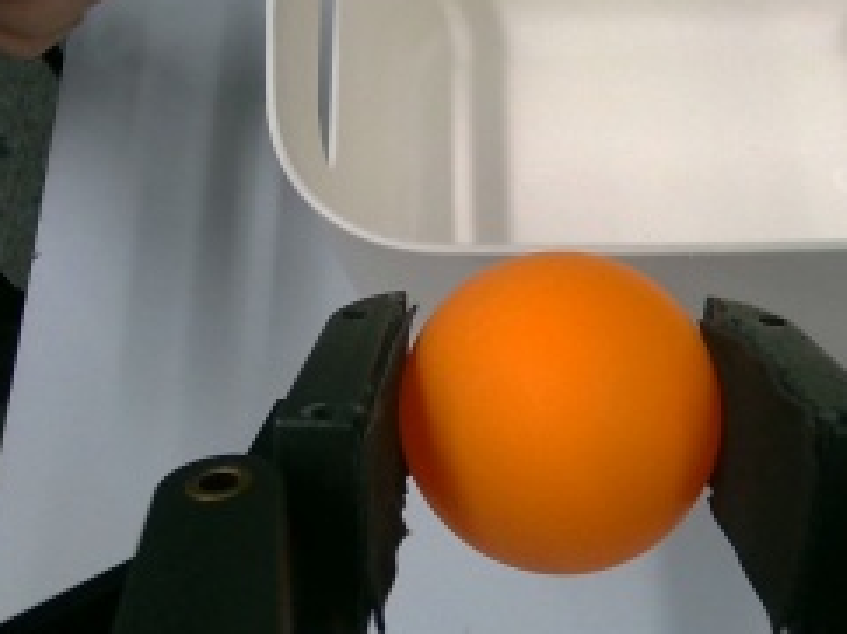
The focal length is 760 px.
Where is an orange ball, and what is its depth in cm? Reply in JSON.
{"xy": [558, 408], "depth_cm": 6.8}
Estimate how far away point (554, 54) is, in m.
0.337
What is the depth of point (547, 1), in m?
0.330
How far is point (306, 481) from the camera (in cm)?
6.3
